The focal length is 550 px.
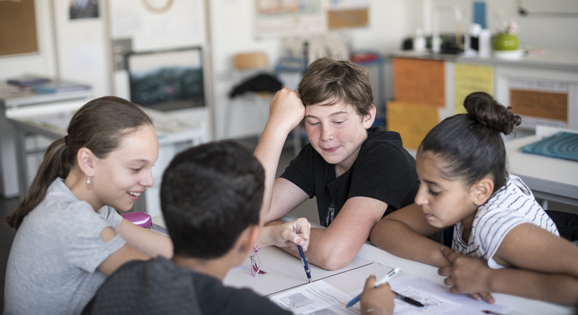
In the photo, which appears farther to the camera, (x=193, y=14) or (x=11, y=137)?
(x=193, y=14)

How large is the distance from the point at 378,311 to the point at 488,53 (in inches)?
152

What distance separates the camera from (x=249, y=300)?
2.69 ft

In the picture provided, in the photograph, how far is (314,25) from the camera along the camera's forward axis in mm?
5852

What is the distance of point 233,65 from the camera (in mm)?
5398

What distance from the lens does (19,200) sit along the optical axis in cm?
406

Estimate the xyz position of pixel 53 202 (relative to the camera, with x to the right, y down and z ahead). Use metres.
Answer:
(-0.50, 0.10, 1.18)

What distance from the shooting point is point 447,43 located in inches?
187

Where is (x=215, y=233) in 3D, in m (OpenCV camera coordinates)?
(-0.11, 0.12, 0.84)

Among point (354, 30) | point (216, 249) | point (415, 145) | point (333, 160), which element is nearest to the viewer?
point (216, 249)

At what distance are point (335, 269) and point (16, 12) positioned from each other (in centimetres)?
386

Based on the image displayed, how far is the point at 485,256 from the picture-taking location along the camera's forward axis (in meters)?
1.13

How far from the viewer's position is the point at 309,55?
5.29 meters

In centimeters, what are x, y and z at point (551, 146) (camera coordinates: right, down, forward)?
(103, -4, 217)

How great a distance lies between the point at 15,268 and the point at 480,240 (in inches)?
38.0

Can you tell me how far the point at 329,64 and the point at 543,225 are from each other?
28.3 inches

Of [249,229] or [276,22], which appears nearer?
[249,229]

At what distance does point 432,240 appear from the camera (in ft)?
4.21

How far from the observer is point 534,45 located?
5.36 m

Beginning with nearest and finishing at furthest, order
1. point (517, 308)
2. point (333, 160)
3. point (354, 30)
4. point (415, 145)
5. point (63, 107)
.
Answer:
point (517, 308) → point (333, 160) → point (63, 107) → point (415, 145) → point (354, 30)

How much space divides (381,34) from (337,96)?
510 centimetres

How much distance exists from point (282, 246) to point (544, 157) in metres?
1.21

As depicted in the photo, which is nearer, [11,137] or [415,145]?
[11,137]
